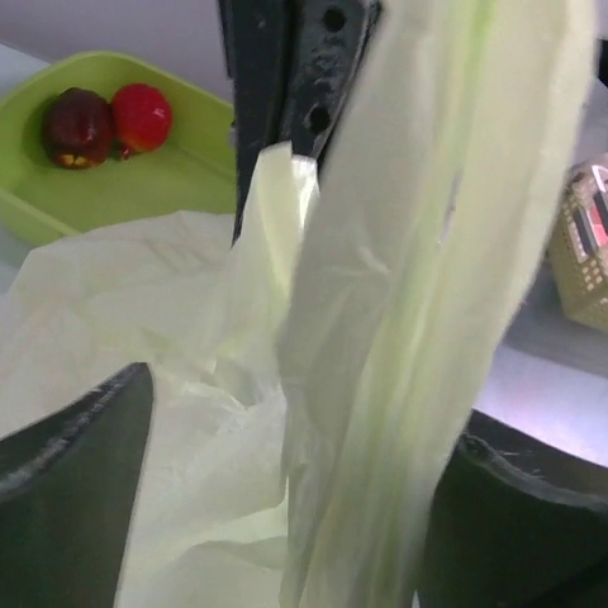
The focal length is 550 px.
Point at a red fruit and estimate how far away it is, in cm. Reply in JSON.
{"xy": [139, 107], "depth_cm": 60.8}
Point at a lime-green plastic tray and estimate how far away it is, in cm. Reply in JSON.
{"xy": [176, 170], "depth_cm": 66.2}
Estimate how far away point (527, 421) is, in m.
0.618
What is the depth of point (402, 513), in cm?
10.0
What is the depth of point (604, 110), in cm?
43.0
